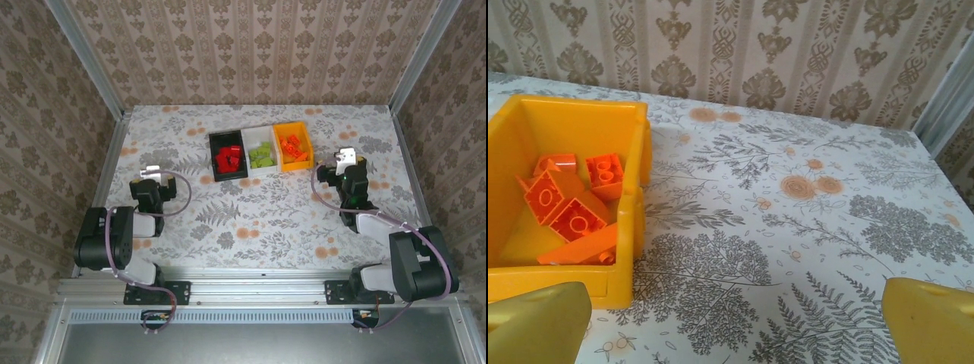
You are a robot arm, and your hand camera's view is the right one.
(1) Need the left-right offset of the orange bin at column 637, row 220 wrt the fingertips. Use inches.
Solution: 2.6 in to the left
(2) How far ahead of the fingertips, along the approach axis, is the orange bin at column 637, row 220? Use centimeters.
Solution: 10.6 cm
